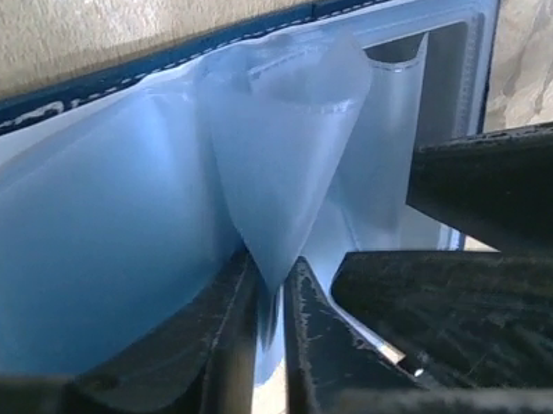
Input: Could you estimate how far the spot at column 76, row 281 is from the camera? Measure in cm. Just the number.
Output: 12.4
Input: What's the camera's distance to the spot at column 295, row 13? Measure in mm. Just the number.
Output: 122
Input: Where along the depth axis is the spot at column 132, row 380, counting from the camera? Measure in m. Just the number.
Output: 0.075
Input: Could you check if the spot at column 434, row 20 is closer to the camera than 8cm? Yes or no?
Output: No
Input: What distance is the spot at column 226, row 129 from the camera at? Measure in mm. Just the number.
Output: 122
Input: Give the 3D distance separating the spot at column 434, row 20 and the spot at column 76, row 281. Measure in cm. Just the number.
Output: 10.1
